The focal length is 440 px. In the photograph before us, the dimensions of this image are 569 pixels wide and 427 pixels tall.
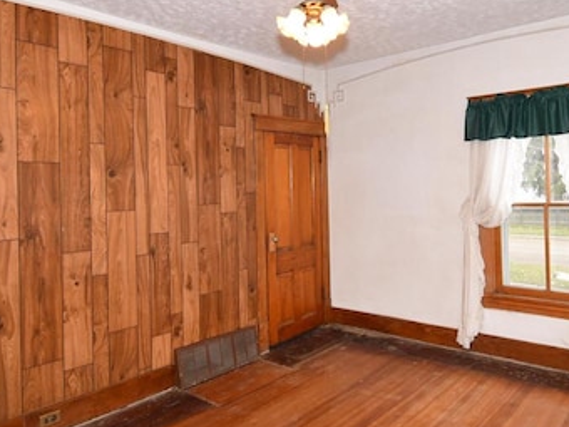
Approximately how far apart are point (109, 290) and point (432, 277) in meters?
2.89

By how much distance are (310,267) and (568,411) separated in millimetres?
2717

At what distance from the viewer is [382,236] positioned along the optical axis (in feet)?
15.4

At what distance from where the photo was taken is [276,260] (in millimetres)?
4612

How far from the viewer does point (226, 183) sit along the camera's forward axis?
13.5ft

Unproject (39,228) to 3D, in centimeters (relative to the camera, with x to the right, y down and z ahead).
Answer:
(-160, 9, 309)

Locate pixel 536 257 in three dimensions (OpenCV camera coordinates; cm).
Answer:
(221, 38, 370)

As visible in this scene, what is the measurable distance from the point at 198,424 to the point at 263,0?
9.83 ft

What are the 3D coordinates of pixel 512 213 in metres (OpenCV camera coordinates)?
(2.07, 0.00, 3.81)

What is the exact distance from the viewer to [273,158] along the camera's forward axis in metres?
4.59

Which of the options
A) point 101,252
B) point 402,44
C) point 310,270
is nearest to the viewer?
point 101,252

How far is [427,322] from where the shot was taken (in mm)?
4357

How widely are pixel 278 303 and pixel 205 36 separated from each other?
266 cm

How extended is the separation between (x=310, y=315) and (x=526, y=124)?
9.63 ft

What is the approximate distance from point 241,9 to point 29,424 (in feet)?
10.3

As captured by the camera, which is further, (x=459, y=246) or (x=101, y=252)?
(x=459, y=246)

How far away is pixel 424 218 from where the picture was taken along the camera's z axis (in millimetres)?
4339

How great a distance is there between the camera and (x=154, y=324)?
365 cm

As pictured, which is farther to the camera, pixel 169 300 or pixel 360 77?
pixel 360 77

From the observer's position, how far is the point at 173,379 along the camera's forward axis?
148 inches

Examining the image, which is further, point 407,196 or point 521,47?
point 407,196

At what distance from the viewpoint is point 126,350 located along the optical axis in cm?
350

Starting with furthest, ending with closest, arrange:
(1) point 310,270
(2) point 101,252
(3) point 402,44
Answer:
(1) point 310,270 > (3) point 402,44 > (2) point 101,252
